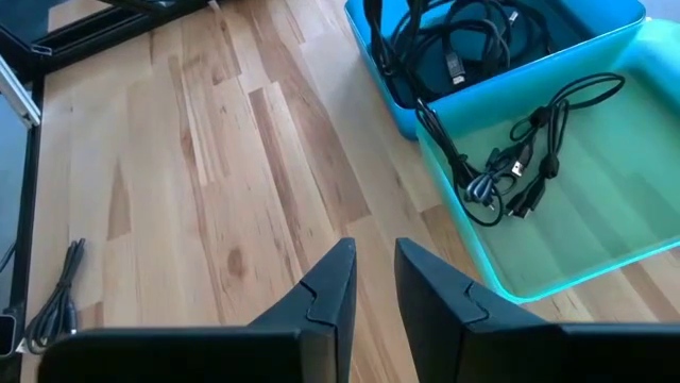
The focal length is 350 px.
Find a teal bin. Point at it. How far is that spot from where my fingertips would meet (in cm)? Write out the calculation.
Where the fingertips would meet: pixel (379, 251), depth ≈ 10.9 cm
Teal bin: pixel (602, 222), depth ≈ 31.6 cm
Ahead = object depth - fingertip depth = 31.6 - 10.9 = 20.7 cm
Right of the fingertips ≈ 22.8 cm
Down from the fingertips ≈ 1.0 cm
Straight-line distance = √(ahead² + right² + down²) = √(20.7² + 22.8² + 1.0²) = 30.8 cm
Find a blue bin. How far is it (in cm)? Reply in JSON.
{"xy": [581, 19], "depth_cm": 39.6}
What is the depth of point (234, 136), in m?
0.441
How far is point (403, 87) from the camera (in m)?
0.420
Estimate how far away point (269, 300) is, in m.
0.345
